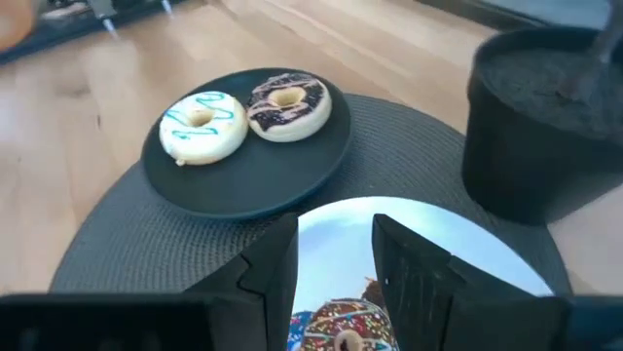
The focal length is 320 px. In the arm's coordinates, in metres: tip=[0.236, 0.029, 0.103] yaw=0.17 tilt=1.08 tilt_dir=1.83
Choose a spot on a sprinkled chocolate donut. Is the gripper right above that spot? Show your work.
Sprinkled chocolate donut: pixel (341, 327)
Where the gripper would land: (355, 302)
Gap right in the picture ~ -0.009 m
Gap up in the picture ~ -0.011 m
Picture right, in the arm's axes = (cos(yaw), sin(yaw)) = (cos(0.17), sin(0.17)) = (0.986, 0.169)
Picture up, in the arm's axes = (-sin(yaw), cos(yaw)) = (-0.169, 0.986)
Move = gap right * picture right + gap up * picture up = -0.009 * (0.986, 0.169) + (-0.011) * (-0.169, 0.986) = (-0.007, -0.012) m
Goal = tip + move = (0.236, 0.029) + (-0.007, -0.012) = (0.229, 0.017) m
Distance to move = sqrt((-0.007)**2 + (-0.012)**2) = 0.014 m
Lined up (within 0.02 m)? 0.014 < 0.02, so yes
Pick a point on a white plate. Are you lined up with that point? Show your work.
White plate: pixel (465, 239)
Where the gripper would land: (355, 302)
Gap right in the picture ~ 0.076 m
Gap up in the picture ~ 0.050 m
Picture right, in the arm's axes = (cos(yaw), sin(yaw)) = (cos(0.17), sin(0.17)) = (0.986, 0.169)
Picture up, in the arm's axes = (-sin(yaw), cos(yaw)) = (-0.169, 0.986)
Move = gap right * picture right + gap up * picture up = 0.076 * (0.986, 0.169) + 0.050 * (-0.169, 0.986) = (0.066, 0.062) m
Goal = tip + move = (0.236, 0.029) + (0.066, 0.062) = (0.302, 0.091) m
Distance to move = sqrt(0.066**2 + 0.062**2) = 0.091 m
Lined up (within 0.02 m)? 0.091 >= 0.02, so no
